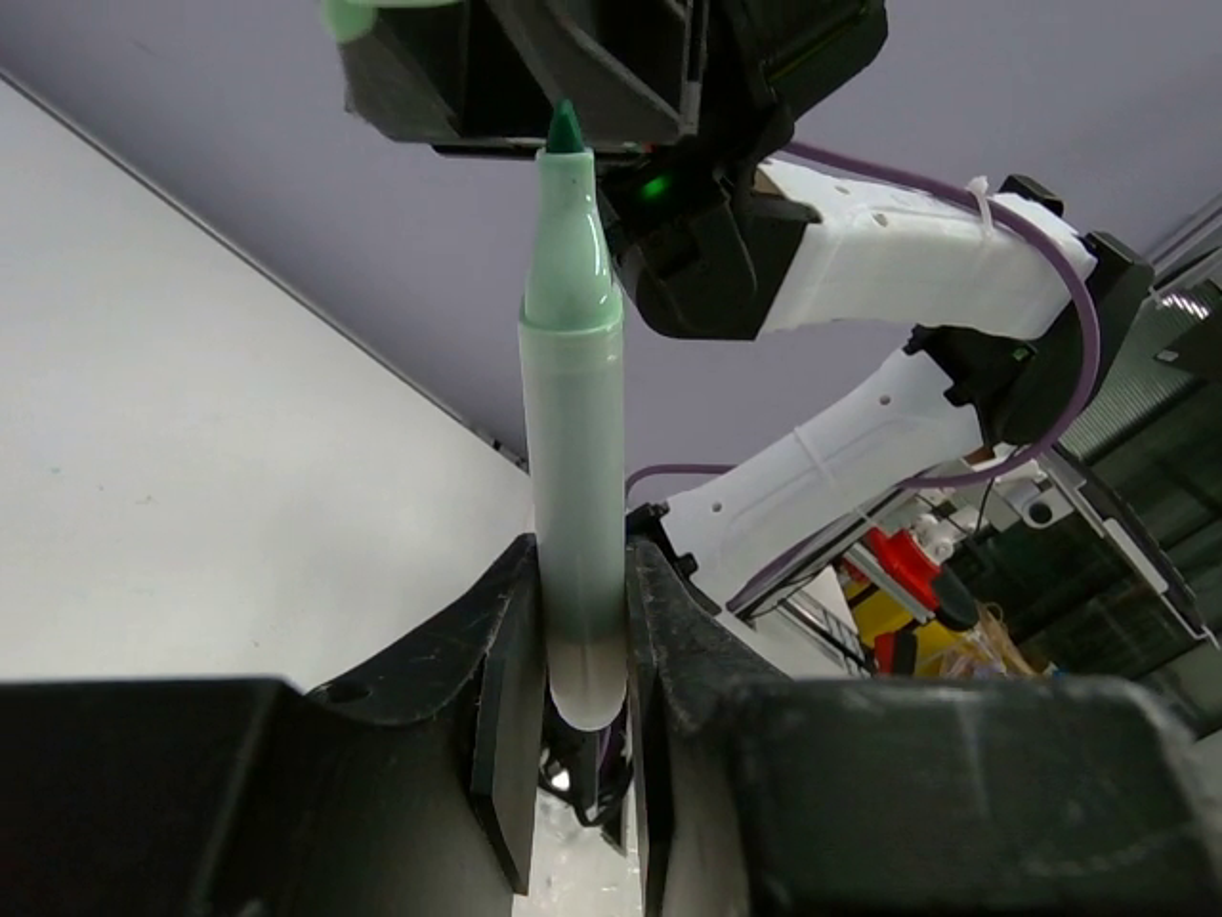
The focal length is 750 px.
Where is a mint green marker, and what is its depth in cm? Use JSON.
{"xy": [569, 325], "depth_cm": 10.1}
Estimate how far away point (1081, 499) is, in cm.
67.2
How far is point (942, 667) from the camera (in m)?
3.387
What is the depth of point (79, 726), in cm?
3.4
